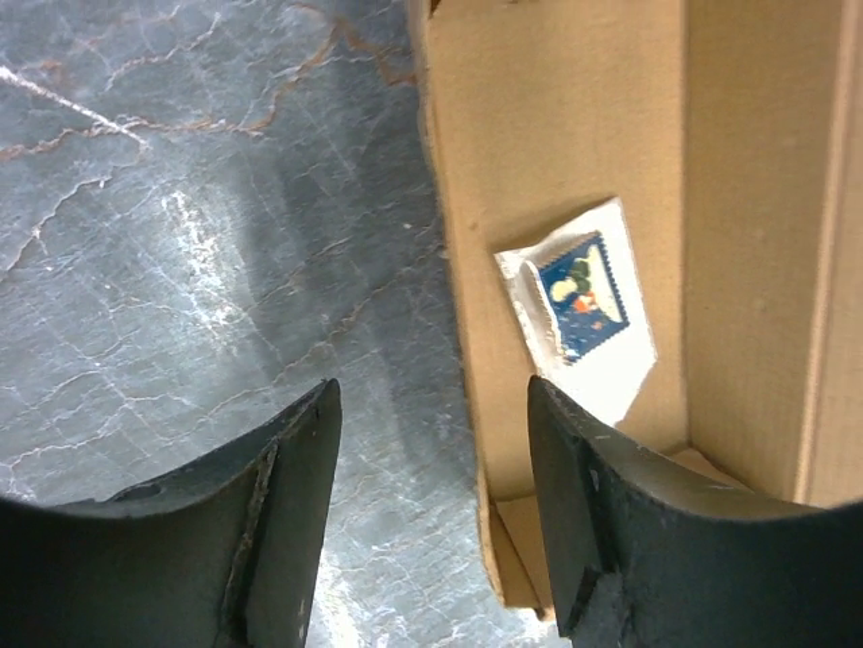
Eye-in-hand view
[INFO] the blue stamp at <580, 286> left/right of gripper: Right.
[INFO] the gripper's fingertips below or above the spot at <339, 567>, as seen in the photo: Above.
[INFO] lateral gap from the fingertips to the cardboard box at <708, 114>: 9.0 centimetres to the right.
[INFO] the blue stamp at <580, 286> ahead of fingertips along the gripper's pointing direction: 4.4 centimetres.
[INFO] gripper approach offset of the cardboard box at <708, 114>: 8.0 centimetres.
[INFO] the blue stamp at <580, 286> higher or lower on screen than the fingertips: Higher.
